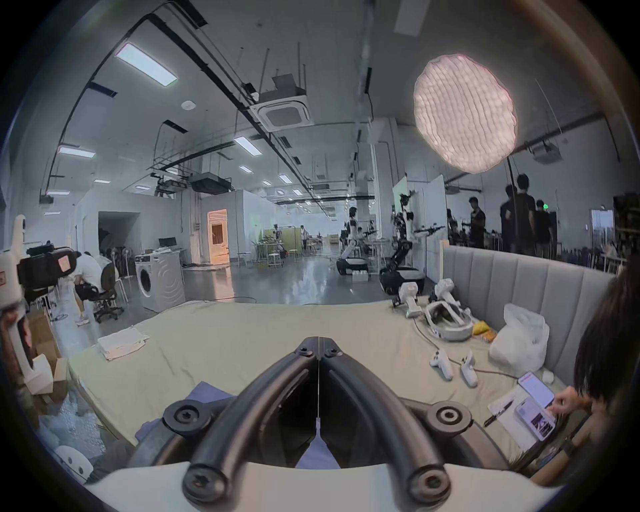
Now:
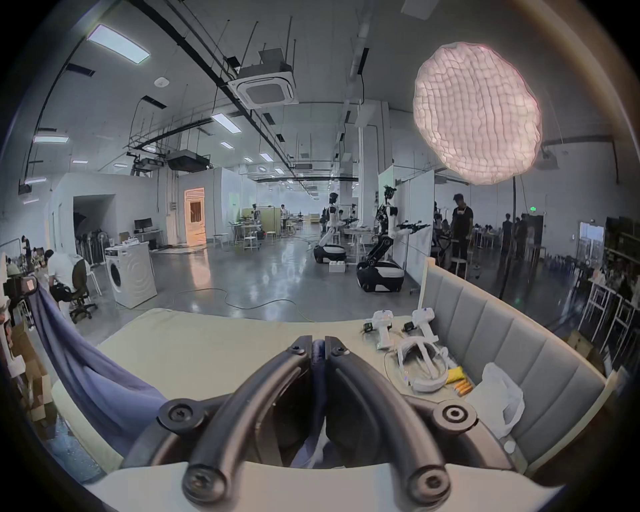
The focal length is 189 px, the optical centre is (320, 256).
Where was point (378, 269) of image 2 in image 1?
[399, 272]
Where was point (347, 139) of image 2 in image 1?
[361, 158]
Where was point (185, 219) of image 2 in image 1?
[208, 239]
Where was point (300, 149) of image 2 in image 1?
[316, 171]
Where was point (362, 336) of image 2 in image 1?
[391, 310]
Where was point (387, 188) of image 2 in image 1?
[402, 196]
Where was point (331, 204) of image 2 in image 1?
[351, 218]
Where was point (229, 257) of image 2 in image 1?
[253, 273]
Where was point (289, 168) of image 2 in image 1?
[307, 189]
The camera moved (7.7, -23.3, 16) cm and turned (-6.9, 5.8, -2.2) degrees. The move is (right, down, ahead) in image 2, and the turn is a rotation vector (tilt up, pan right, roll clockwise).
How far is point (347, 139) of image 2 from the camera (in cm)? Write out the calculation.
In image 1: (361, 158)
Lens distortion: too large to triangulate
Depth ≈ 653.8 cm
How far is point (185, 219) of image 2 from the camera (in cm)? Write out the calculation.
In image 1: (208, 239)
Lens distortion: too large to triangulate
Depth ≈ 627.5 cm
